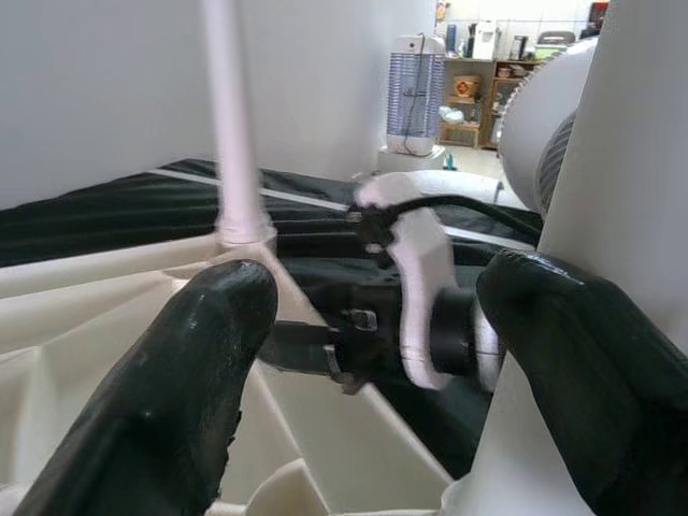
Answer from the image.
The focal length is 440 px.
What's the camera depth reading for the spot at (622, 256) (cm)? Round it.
By my estimate, the spot at (622, 256) is 8 cm from the camera.

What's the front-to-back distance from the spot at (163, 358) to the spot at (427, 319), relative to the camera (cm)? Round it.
From the viewpoint, the spot at (427, 319) is farther than the spot at (163, 358) by approximately 16 cm.

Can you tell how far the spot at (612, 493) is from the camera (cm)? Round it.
The camera sees the spot at (612, 493) at a depth of 7 cm.

